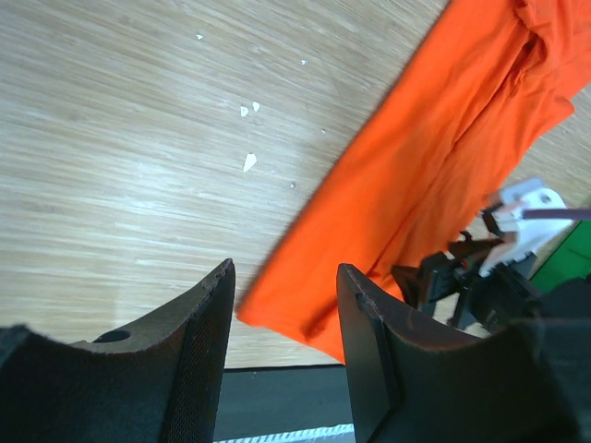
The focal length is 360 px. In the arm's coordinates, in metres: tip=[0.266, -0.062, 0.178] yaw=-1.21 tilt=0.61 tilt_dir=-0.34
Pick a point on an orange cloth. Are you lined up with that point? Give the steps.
Orange cloth: at (495, 73)
Where the gripper would land if it went straight down: (203, 168)
Offset right in the picture ~ 0.290 m
Offset up in the picture ~ 0.070 m
Picture right, in the arm's axes = (cos(yaw), sin(yaw)) = (cos(-1.21), sin(-1.21)) = (0.353, -0.936)
Picture up, in the arm's axes = (-sin(yaw), cos(yaw)) = (0.936, 0.353)
Move = offset right * picture right + offset up * picture up = 0.290 * (0.353, -0.936) + 0.070 * (0.936, 0.353) = (0.168, -0.247) m
Goal = tip + move = (0.266, -0.062) + (0.168, -0.247) = (0.434, -0.309) m
Length of the move = sqrt(0.168**2 + (-0.247)**2) = 0.299 m
Lined up (within 0.02 m)? 0.299 >= 0.02, so no
